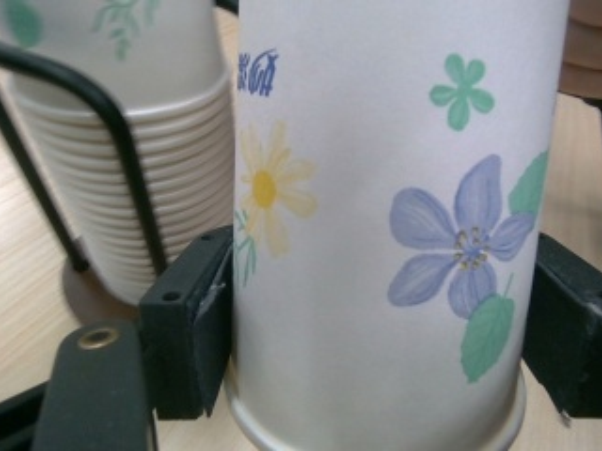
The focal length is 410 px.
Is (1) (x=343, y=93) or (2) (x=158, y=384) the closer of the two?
(1) (x=343, y=93)

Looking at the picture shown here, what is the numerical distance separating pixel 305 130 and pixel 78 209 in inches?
5.42

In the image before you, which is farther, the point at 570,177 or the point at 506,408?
the point at 570,177

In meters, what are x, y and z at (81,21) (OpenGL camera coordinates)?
(-0.057, 0.053, -0.110)

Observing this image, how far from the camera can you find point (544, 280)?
0.07 meters

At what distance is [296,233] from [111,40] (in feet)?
0.30

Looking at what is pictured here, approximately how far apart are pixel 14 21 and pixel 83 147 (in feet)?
0.12

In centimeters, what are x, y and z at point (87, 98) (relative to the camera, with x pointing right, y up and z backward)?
(-5.4, 3.2, -10.8)

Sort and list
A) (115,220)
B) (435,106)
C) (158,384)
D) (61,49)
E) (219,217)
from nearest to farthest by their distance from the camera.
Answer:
(435,106) → (158,384) → (61,49) → (115,220) → (219,217)

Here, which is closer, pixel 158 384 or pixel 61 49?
pixel 158 384

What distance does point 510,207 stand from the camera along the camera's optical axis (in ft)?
0.18

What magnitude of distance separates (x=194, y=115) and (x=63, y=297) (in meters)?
0.13

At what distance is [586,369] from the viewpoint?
5.8 cm

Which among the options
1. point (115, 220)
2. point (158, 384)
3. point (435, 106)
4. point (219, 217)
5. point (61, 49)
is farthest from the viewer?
point (219, 217)

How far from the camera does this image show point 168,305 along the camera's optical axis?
0.07 meters

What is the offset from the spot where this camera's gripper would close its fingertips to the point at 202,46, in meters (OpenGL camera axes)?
(-0.049, 0.065, -0.019)

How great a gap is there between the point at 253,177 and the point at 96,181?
105mm

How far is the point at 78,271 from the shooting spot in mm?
208

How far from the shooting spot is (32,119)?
0.436 feet

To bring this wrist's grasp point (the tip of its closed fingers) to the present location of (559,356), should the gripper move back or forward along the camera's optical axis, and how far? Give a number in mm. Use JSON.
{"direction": "back", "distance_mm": 49}

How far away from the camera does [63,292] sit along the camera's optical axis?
0.20 metres

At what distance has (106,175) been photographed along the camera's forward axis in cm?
14.1

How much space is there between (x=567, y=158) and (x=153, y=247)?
14.23 inches

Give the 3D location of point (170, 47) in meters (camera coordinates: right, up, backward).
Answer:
(-0.038, 0.052, -0.123)

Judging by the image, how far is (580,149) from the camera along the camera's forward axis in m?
0.36

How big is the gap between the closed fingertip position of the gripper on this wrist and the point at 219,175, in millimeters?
76

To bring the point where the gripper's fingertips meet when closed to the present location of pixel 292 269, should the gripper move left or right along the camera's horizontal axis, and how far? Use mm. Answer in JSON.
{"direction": "left", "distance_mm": 19}
